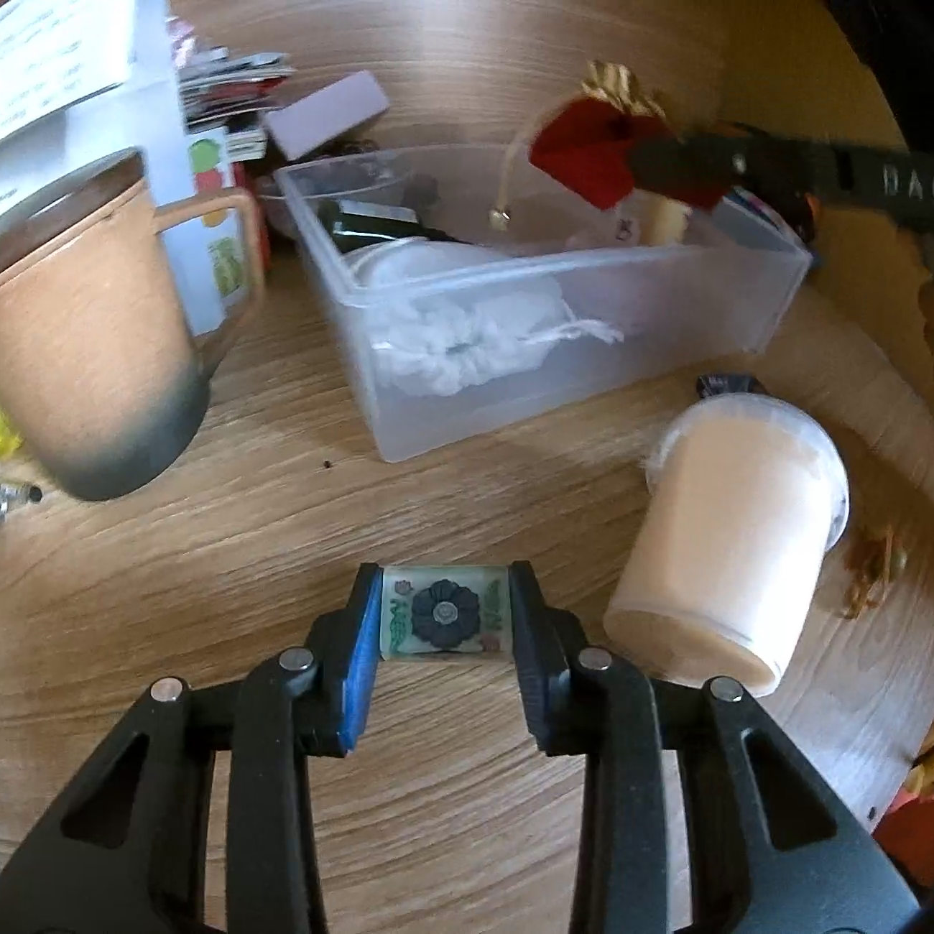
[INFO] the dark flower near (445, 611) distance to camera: 0.110 m
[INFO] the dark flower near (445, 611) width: 0.017 m
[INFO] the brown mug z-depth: 0.095 m
